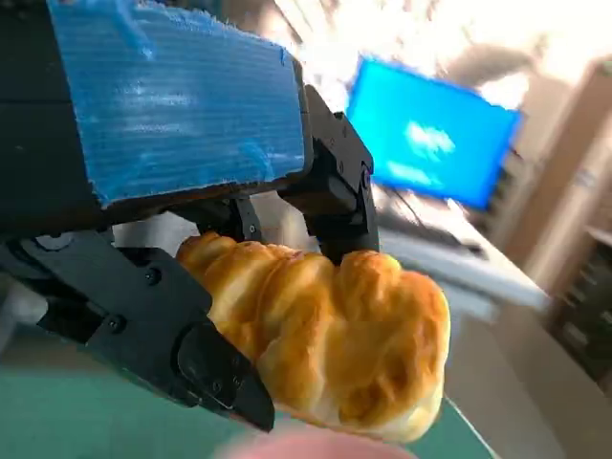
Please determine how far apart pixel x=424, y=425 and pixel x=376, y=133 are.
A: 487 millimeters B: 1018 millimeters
B: 1018 millimeters
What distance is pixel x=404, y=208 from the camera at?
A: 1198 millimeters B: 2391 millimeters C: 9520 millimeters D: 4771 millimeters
A: 1198 millimeters
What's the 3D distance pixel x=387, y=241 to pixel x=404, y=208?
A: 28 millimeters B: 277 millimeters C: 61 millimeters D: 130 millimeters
B: 277 millimeters
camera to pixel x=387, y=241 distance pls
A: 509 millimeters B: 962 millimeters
B: 962 millimeters
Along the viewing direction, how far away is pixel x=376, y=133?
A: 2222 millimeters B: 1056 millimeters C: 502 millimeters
B: 1056 millimeters
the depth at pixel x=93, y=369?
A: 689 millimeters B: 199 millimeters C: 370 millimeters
C: 370 millimeters
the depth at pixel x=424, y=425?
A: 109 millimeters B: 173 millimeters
A: 109 millimeters
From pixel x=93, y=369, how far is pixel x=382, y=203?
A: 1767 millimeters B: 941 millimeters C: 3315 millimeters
B: 941 millimeters
